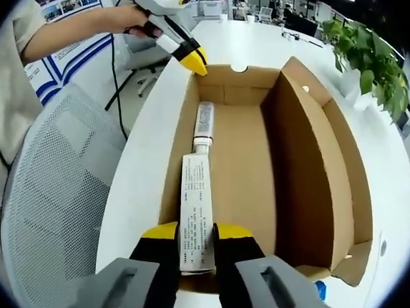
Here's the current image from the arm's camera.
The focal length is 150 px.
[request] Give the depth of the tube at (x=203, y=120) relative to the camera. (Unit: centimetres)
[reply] Around 23.1 centimetres
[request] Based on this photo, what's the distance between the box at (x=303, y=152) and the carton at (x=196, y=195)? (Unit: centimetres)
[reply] Around 13.8 centimetres
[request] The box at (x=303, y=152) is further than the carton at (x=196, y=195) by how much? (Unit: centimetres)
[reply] Around 3.0 centimetres
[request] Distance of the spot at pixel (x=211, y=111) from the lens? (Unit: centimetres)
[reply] Around 24.3 centimetres
